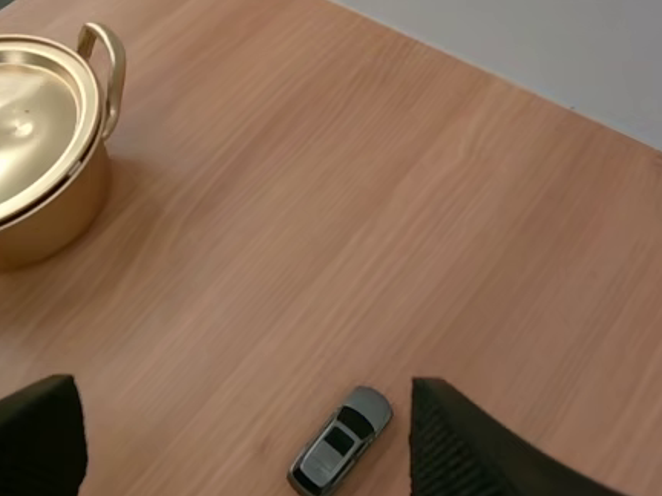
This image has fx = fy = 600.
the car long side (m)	0.067
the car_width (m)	0.023
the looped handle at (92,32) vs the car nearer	car
